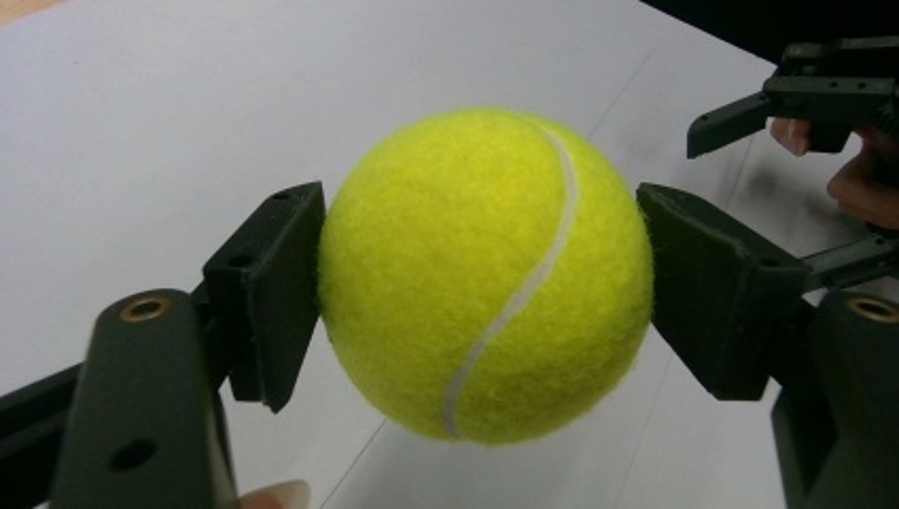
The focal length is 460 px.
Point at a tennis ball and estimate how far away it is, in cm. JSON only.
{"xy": [484, 259], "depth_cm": 7.5}
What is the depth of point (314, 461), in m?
0.167
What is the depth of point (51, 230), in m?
0.198
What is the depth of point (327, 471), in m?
0.166
